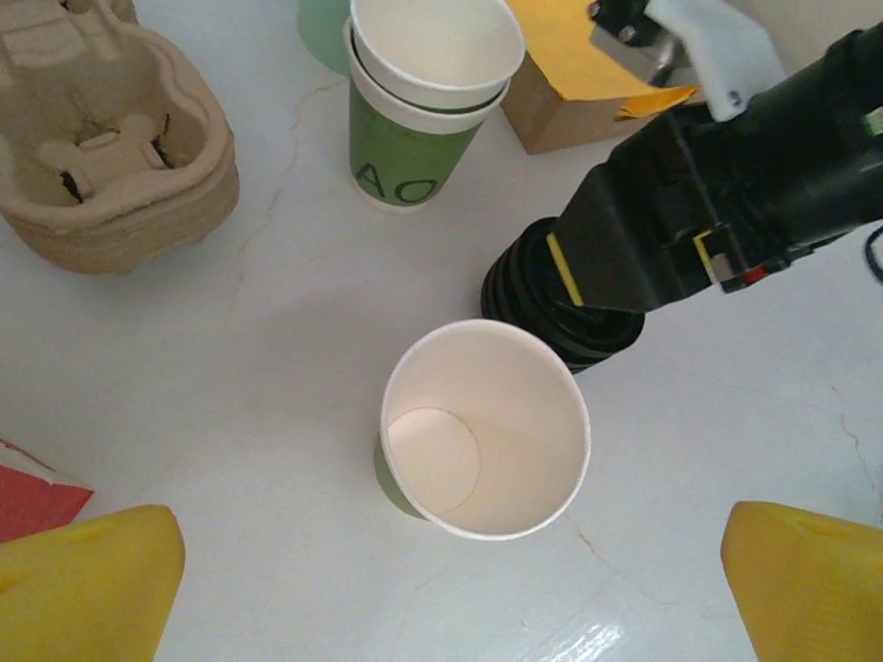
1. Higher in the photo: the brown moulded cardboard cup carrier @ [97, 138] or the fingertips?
the brown moulded cardboard cup carrier @ [97, 138]
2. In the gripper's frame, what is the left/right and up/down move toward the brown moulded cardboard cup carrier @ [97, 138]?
left: 7.2 in / up: 1.6 in
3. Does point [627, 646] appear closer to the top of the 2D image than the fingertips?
no
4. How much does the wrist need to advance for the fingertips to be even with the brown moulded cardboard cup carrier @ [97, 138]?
roughly 8.8 in
